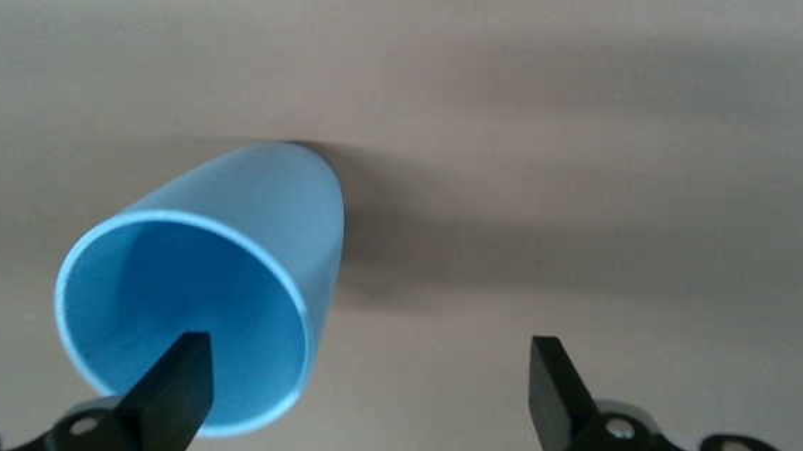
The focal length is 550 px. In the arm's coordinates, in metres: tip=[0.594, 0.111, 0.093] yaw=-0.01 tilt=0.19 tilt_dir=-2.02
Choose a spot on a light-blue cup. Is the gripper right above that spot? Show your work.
Light-blue cup: at (228, 253)
Where the gripper would land: (404, 215)
Error right in the image ≈ -0.077 m
Error up in the image ≈ -0.009 m
Image right, in the arm's axes = (cos(yaw), sin(yaw)) = (cos(-0.01), sin(-0.01)) = (1.000, -0.010)
Image up, in the arm's axes = (-sin(yaw), cos(yaw)) = (0.010, 1.000)
Move = error right · image right + error up · image up = -0.077 · (1.000, -0.010) + (-0.009) · (0.010, 1.000) = (-0.077, -0.008) m
New position = tip + move = (0.594, 0.111) + (-0.077, -0.008) = (0.517, 0.103) m
Distance to move = √((-0.077)² + (-0.008)²) = 0.077 m
Lined up (within 0.02 m)? 0.077 ≥ 0.02, so no
